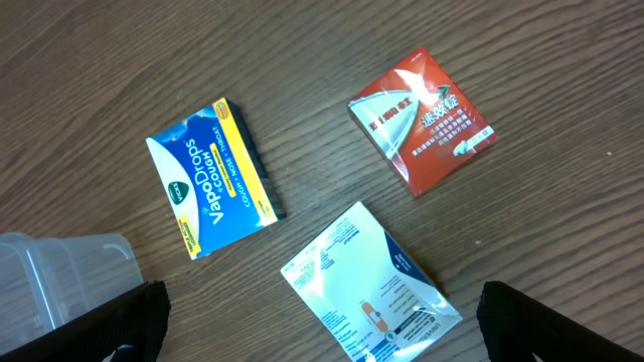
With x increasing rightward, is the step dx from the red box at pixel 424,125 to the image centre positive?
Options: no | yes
no
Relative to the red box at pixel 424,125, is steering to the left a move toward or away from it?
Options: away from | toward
away from
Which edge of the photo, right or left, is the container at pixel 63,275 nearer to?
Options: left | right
left
